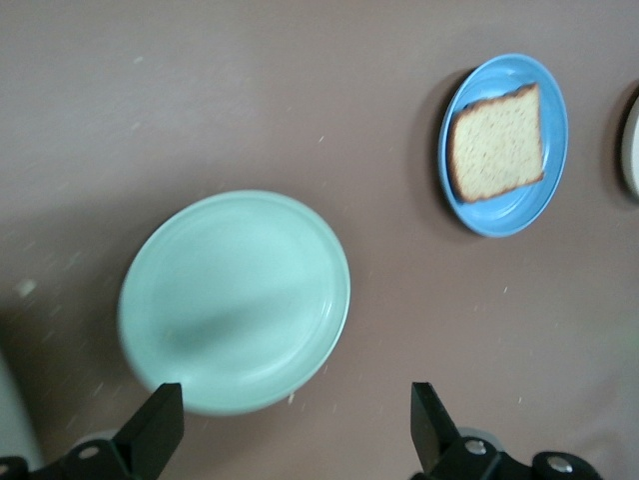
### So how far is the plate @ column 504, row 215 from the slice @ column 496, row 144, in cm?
9.4 centimetres

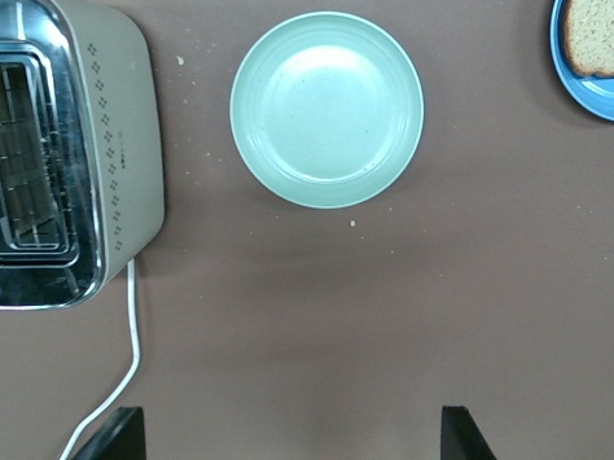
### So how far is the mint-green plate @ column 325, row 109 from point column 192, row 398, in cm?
40.1 centimetres

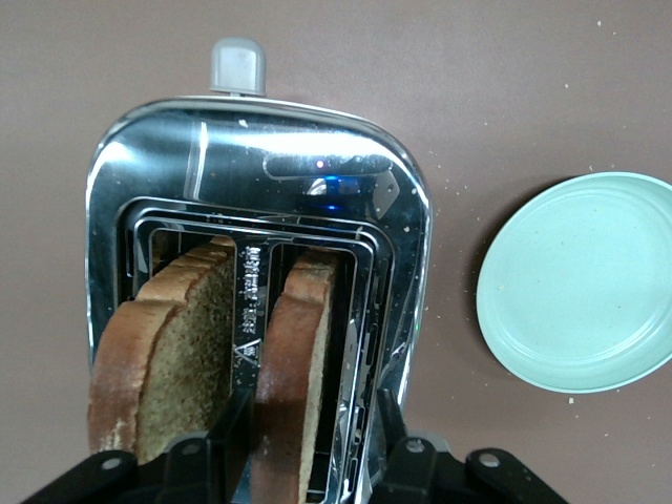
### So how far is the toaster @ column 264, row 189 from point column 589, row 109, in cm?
29.8 centimetres

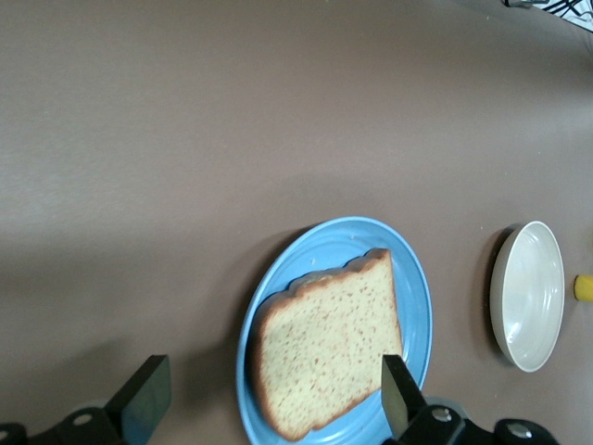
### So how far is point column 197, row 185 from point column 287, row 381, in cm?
14.4 centimetres

